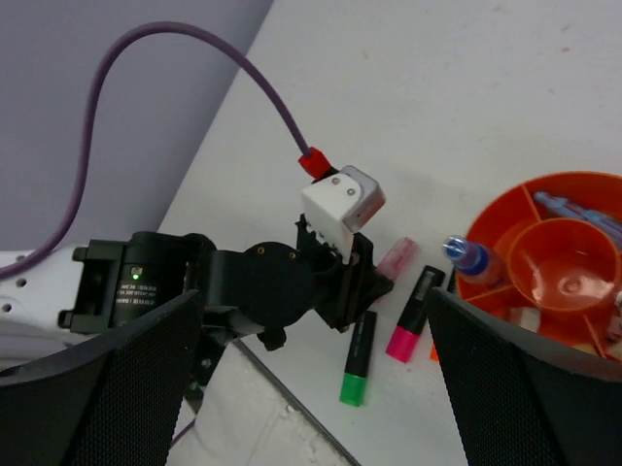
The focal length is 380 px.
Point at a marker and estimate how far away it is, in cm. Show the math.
Location: (411, 324)
Edges: (396, 358), (435, 269)
Span in the image = sqrt((435 - 396)^2 + (358 - 269)^2) = 97 px
Real span: about 10.2 cm
Distance from the camera = focal length * real span / span in the image = 380 * 10.2 / 97 = 40.0 cm
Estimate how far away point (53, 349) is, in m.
0.757
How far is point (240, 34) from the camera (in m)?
0.789
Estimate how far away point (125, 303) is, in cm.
25.3
